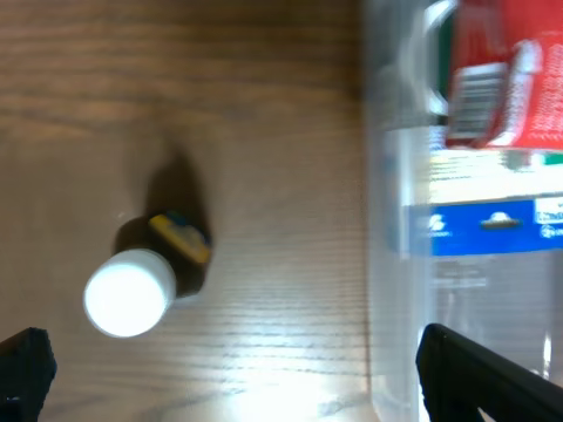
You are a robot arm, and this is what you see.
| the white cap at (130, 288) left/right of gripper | left |
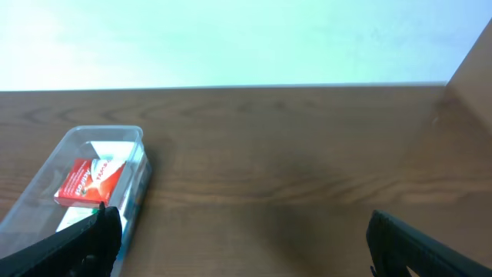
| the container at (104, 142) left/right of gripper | left |
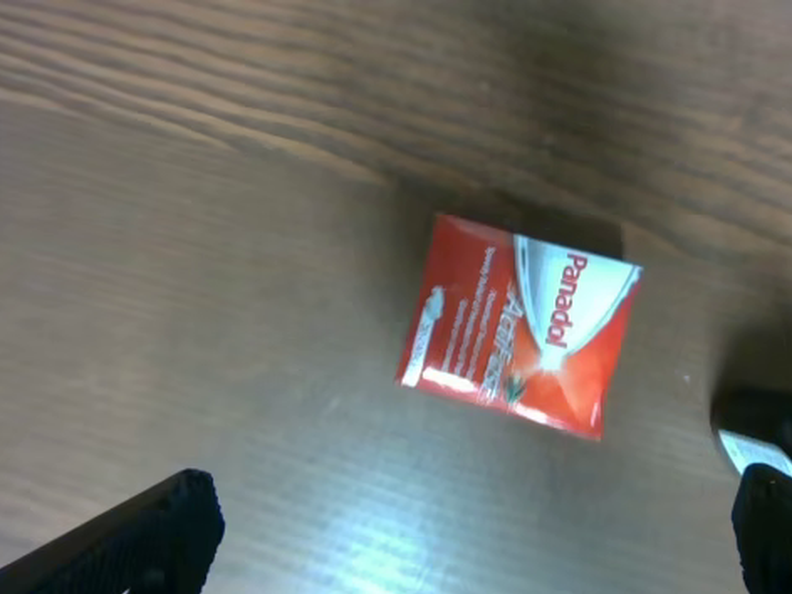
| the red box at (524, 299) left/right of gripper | right |
